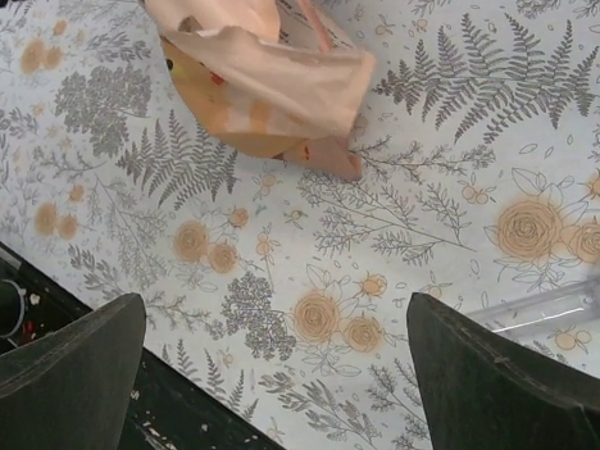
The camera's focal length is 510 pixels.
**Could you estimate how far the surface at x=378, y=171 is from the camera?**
40.7 centimetres.

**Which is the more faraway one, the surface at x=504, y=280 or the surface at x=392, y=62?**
The surface at x=392, y=62.

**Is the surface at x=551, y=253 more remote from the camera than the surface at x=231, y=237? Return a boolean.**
False

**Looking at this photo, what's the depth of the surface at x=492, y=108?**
37.6 centimetres.

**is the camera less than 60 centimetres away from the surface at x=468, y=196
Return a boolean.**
True

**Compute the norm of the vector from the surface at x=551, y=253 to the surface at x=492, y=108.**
11.3 centimetres.

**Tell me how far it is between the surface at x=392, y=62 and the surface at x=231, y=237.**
20.4 centimetres.

